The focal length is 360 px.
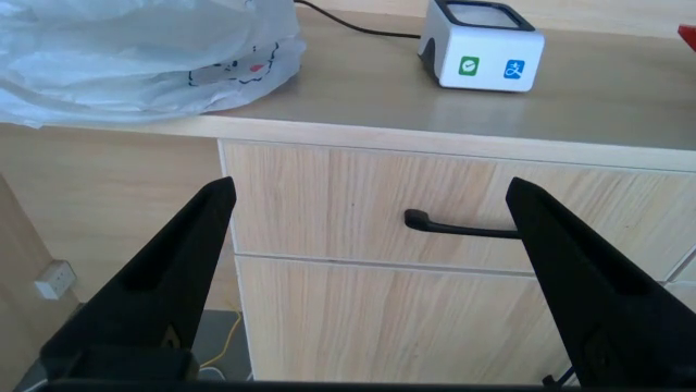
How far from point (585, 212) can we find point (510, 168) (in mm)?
95

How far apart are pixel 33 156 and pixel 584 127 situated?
107.9 cm

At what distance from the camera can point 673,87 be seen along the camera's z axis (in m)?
0.418

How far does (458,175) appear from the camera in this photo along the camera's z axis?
29.1 cm

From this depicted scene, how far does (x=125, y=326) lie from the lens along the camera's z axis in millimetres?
69

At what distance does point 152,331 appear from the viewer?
73 millimetres

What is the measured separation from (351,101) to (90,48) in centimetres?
18.1

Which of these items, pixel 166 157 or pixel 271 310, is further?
pixel 166 157

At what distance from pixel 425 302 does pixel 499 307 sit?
0.274 feet

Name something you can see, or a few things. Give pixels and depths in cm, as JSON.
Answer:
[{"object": "black handle", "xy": [462, 227], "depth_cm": 31.1}]

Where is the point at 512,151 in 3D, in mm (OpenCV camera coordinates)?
(128, -41, 275)

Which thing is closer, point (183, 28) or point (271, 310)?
point (183, 28)

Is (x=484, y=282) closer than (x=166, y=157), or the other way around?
(x=484, y=282)

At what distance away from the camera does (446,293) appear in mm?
378

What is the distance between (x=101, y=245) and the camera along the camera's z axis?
0.998m

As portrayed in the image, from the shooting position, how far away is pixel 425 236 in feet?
1.091

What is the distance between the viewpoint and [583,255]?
0.091 metres

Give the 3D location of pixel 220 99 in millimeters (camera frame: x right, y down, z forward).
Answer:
(-90, -73, 245)
